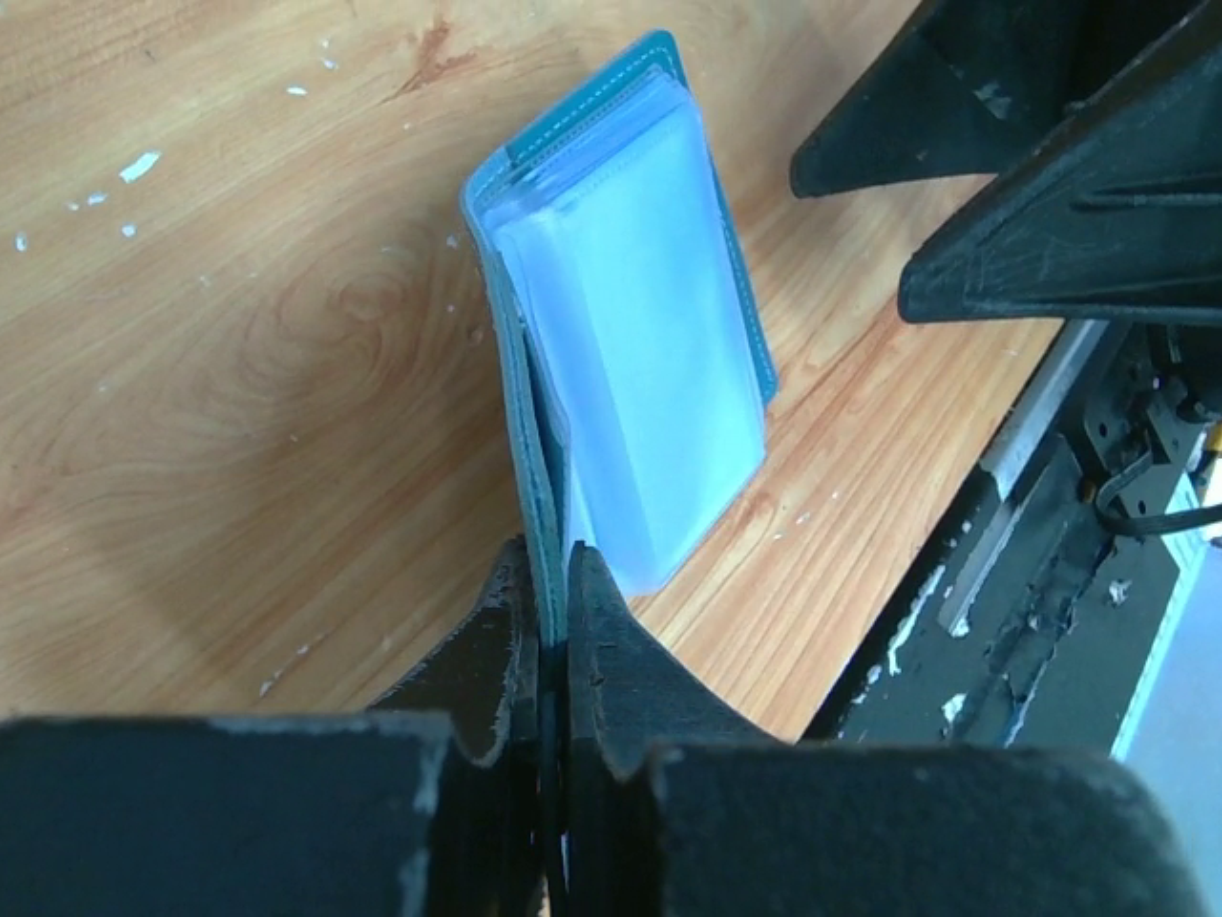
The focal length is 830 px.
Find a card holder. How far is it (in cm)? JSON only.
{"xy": [636, 367], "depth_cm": 16.6}
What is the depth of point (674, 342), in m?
0.17
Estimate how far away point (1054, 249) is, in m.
0.16
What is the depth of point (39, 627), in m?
0.14
